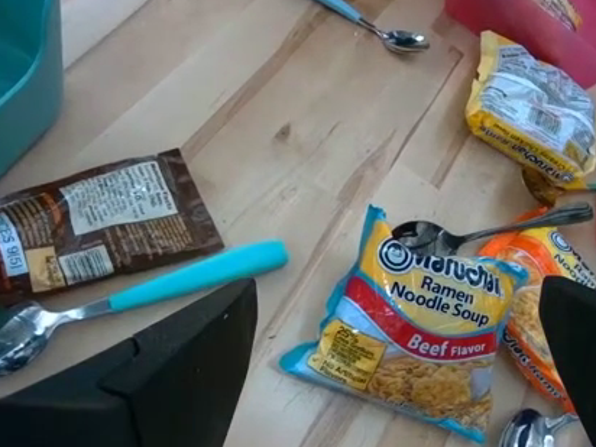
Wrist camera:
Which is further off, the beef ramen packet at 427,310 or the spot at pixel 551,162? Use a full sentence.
Out of the beef ramen packet at 427,310 and the spot at pixel 551,162, the one further from the camera is the spot at pixel 551,162.
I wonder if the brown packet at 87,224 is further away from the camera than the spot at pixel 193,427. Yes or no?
Yes
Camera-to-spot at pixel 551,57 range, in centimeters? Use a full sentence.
From the lens, the spot at pixel 551,57 is about 41.9 cm away.
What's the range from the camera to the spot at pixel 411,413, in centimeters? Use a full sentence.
Measured from the camera, the spot at pixel 411,413 is 29.4 cm away.
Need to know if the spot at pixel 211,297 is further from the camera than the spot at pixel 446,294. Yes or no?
No
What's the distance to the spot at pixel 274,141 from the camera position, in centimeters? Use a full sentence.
The scene depth at the spot at pixel 274,141 is 35.6 cm.
